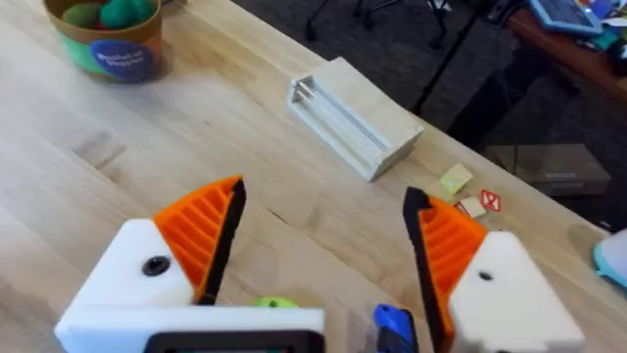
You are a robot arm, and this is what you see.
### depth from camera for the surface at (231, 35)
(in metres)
0.64 meters.

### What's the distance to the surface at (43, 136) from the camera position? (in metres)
0.45 meters.

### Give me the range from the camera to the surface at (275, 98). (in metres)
0.58 meters.

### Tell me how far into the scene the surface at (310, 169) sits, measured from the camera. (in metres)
0.51 meters.

